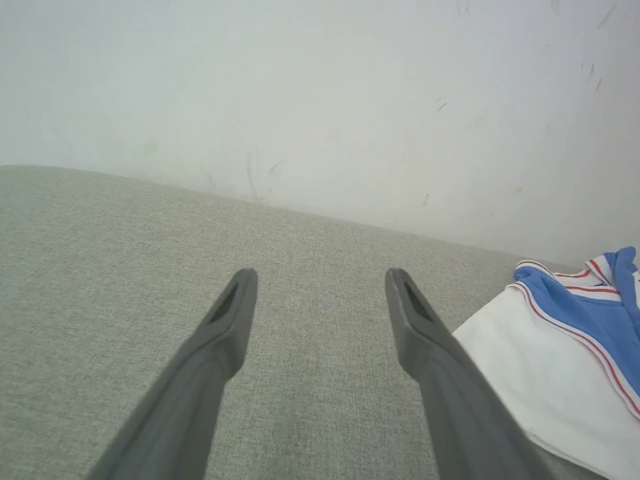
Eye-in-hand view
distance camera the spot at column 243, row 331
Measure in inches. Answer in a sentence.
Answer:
The distance from the camera to the spot at column 243, row 331 is 3.4 in.
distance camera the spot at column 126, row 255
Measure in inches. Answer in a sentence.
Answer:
The distance from the camera to the spot at column 126, row 255 is 9.6 in.
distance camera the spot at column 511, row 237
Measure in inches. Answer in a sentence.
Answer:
The distance from the camera to the spot at column 511, row 237 is 20.0 in.
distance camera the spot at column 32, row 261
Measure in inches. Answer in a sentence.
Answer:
The distance from the camera to the spot at column 32, row 261 is 8.7 in.
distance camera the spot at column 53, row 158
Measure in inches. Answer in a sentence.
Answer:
The distance from the camera to the spot at column 53, row 158 is 19.7 in.
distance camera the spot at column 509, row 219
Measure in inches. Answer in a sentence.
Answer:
The distance from the camera to the spot at column 509, row 219 is 19.4 in.
